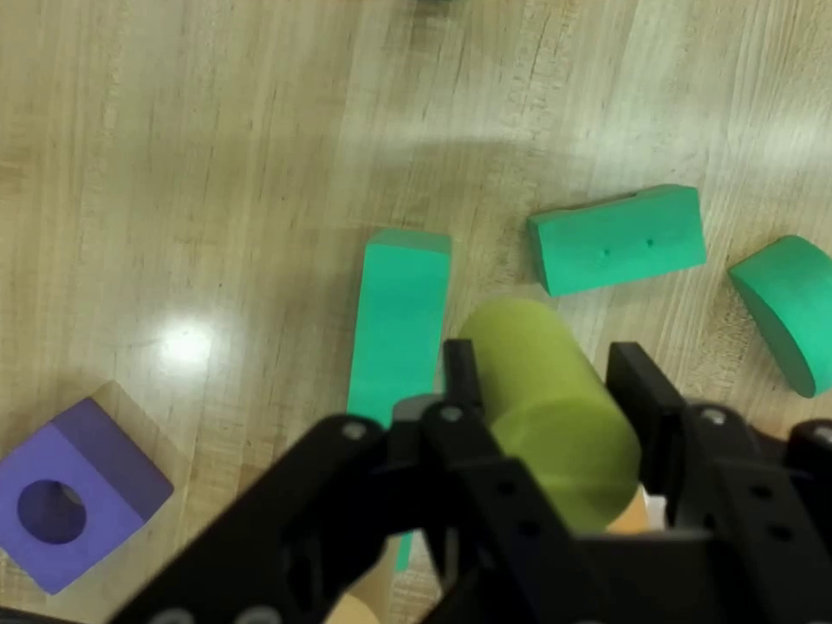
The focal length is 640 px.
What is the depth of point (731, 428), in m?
0.12
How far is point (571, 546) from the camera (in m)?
0.08
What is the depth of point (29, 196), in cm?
35.0
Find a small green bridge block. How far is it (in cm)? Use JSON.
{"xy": [619, 238], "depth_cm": 30.0}
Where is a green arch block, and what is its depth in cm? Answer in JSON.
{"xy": [399, 320], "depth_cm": 27.2}
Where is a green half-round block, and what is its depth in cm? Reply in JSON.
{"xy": [815, 317], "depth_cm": 30.0}
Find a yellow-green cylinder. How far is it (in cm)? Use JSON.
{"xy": [559, 424], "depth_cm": 14.3}
